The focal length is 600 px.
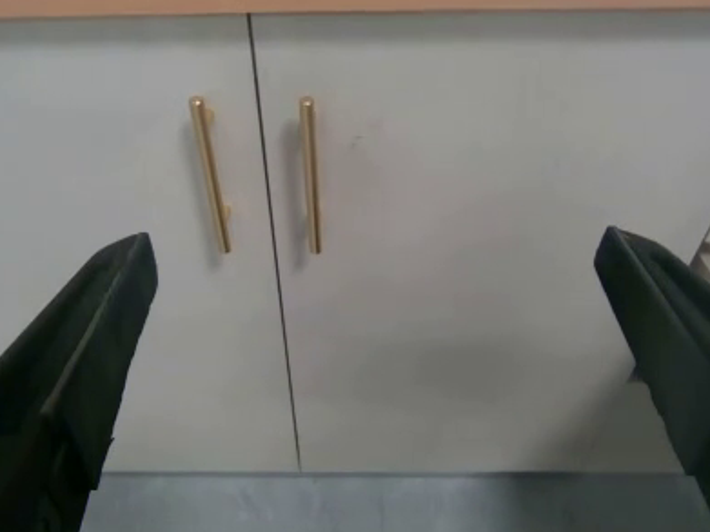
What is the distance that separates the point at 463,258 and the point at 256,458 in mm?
450

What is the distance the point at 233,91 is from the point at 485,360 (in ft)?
1.381

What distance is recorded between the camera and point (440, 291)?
603 millimetres

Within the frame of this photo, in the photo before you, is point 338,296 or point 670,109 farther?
point 338,296

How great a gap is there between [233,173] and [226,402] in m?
0.345

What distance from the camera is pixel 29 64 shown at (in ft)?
1.358

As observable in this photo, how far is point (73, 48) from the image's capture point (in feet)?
1.336

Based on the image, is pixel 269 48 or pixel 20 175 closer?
pixel 269 48

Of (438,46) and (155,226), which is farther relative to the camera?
(155,226)

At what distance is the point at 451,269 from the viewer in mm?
582

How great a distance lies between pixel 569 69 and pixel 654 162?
0.418ft

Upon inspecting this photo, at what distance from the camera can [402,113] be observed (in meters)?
0.458

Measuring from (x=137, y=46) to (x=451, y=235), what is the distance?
0.305 metres

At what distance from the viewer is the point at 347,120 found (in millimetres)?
460

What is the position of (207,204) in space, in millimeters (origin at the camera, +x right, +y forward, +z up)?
(-127, 509, 53)

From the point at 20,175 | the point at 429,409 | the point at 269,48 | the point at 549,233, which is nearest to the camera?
the point at 269,48

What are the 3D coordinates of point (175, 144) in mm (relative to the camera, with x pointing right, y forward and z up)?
(-143, 467, 97)

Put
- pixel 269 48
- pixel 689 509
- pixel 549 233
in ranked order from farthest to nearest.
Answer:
1. pixel 689 509
2. pixel 549 233
3. pixel 269 48

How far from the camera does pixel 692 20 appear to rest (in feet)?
1.367

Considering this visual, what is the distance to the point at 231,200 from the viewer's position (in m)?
0.509

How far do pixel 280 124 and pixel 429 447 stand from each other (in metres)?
0.540

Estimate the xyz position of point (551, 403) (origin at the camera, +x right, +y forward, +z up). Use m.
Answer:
(0.249, 0.758, -0.176)

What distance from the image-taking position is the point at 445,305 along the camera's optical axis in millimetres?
619
